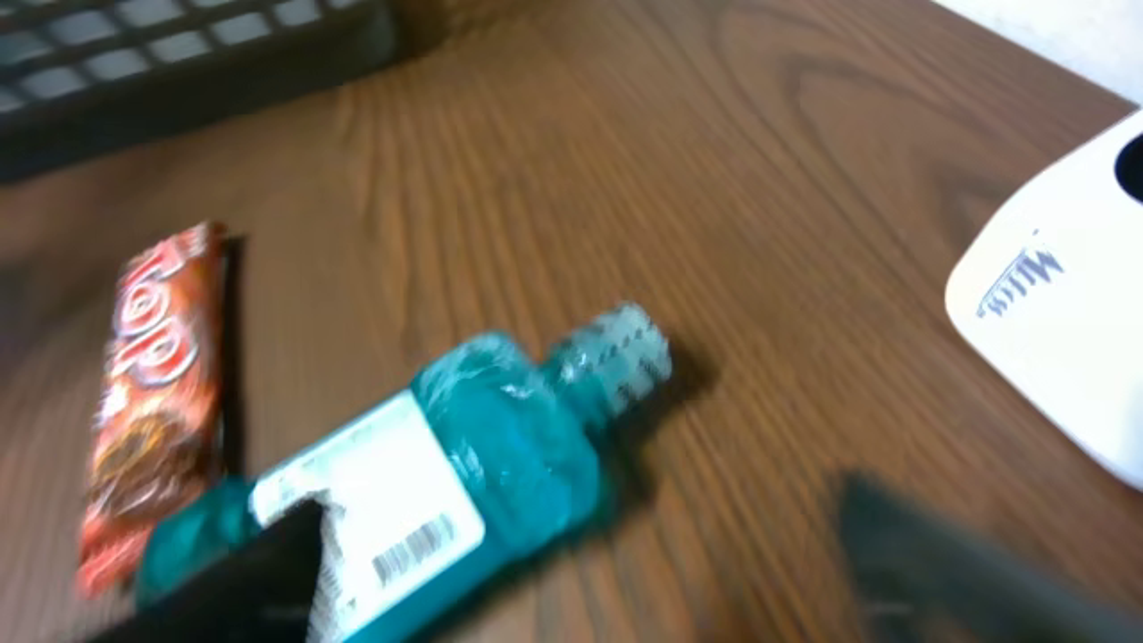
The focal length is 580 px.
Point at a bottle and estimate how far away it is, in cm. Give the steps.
Position in the image: (458, 475)
Endpoints: (416, 377), (529, 555)
Size in pixels = √((529 - 416)² + (555 - 377)²) = 211 px
True size ≈ 6.5 cm
Distance from the camera = focal length × true size / size in pixels = 580 × 6.5 / 211 = 17.9 cm
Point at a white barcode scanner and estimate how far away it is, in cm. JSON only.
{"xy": [1042, 295], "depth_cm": 17.3}
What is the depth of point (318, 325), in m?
0.260
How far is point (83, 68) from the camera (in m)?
0.322
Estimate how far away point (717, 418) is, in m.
0.207
